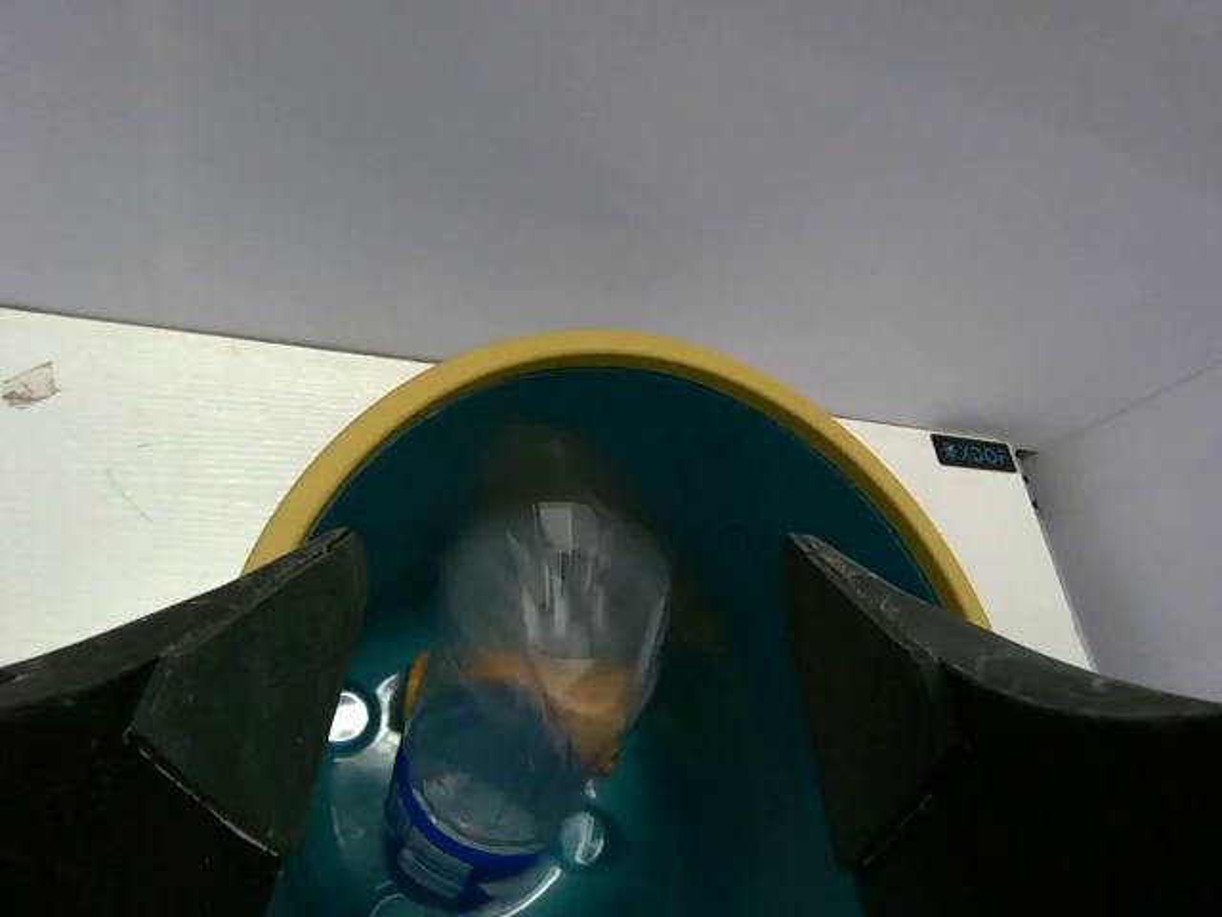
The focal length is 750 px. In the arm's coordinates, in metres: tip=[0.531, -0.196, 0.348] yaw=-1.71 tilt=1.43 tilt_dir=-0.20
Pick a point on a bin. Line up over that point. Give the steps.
Bin: at (631, 352)
Where the gripper would land: (345, 768)
Offset right in the picture: about 0.038 m
Offset up in the picture: about 0.096 m
Picture right, in the arm's axes = (cos(yaw), sin(yaw)) = (cos(-1.71), sin(-1.71)) = (-0.139, -0.990)
Picture up, in the arm's axes = (-sin(yaw), cos(yaw)) = (0.990, -0.139)
Move = offset right * picture right + offset up * picture up = 0.038 * (-0.139, -0.990) + 0.096 * (0.990, -0.139) = (0.090, -0.051) m
Goal = tip + move = (0.531, -0.196) + (0.090, -0.051) = (0.621, -0.247) m
Length of the move = sqrt(0.090^2 + (-0.051)^2) = 0.103 m
Lined up before the move (within 0.02 m)? 0.103 >= 0.02, so no
